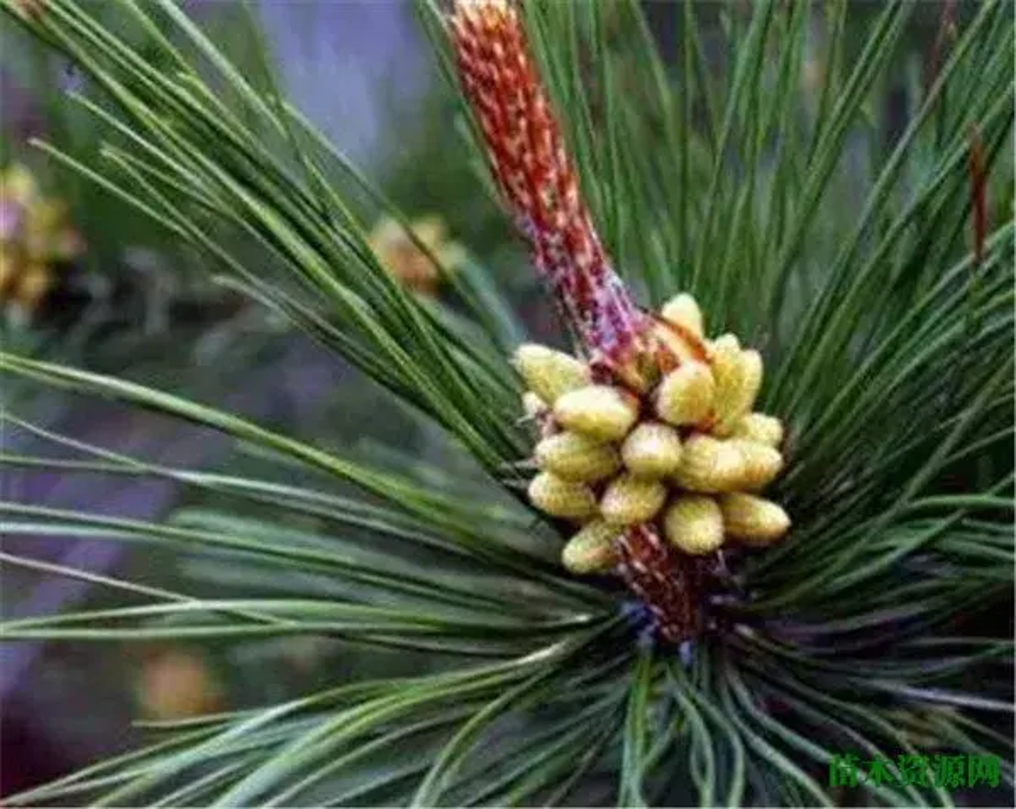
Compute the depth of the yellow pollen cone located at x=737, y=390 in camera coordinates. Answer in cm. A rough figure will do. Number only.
63

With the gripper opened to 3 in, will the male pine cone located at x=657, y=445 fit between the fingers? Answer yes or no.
Yes.

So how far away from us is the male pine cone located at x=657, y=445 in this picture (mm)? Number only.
621

